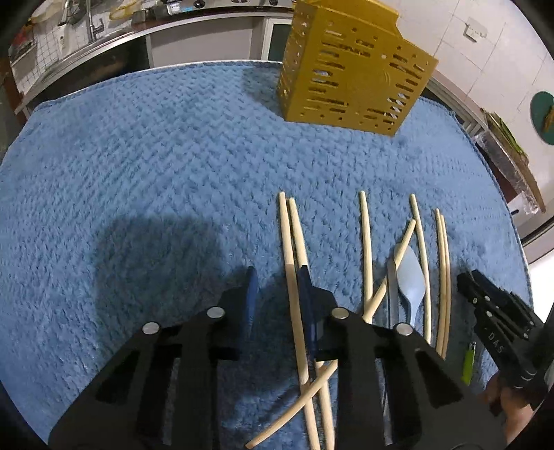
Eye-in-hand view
Q1. what depth is the spot at pixel 250,105 at
(Unit: inches) Answer in a sentence.
A1. The distance from the camera to the spot at pixel 250,105 is 8.5 inches.

Q2. Estimate depth: the spot at pixel 279,277. (Unit: inches) Answer in a sentence.
A2. The spot at pixel 279,277 lies at roughly 5.3 inches from the camera.

Q3. Which of the two, the spot at pixel 195,371 or the spot at pixel 314,130, is further from the camera? Answer in a sentence.
A3. Given the spot at pixel 195,371 and the spot at pixel 314,130, the farther one from the lens is the spot at pixel 314,130.

